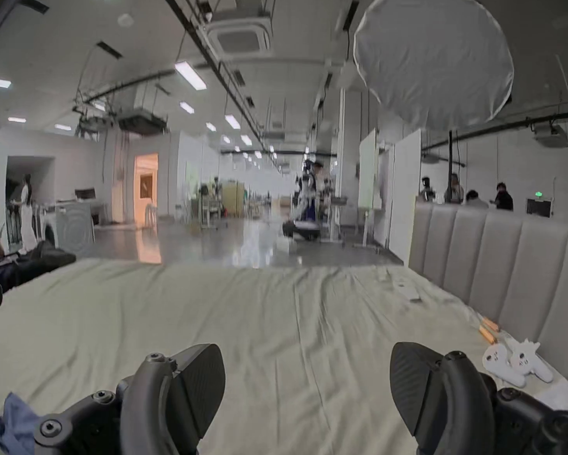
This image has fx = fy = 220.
Relative to the camera, is the spot at pixel 359,268 farther off than the spot at pixel 166,117?
Answer: no
How much larger is the depth of the spot at pixel 364,239 than that of the spot at pixel 337,283? Answer in feet. No need to be exact. Don't use digits.
Answer: ten feet
How far does the camera sit from the spot at pixel 306,254? Answer in feet. No need to be exact. Don't use digits.
Answer: eleven feet
